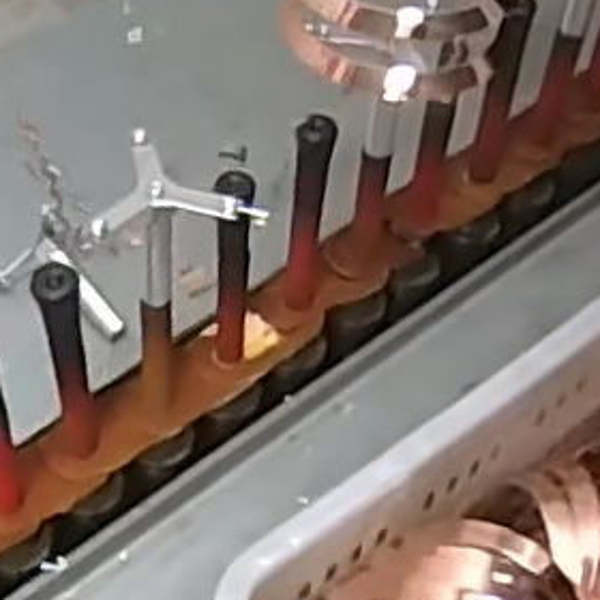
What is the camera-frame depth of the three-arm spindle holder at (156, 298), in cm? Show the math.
Edge pixels: (256, 206), (149, 402)
True span across the line of sight ≈ 11.7 cm
Span in pixels = sqrt((256 - 149)^2 + (402 - 206)^2) = 223 px
Focal length ≈ 1230 px
Depth = focal length * true span / span in pixels = 1230 * 11.7 / 223 = 64.5 cm
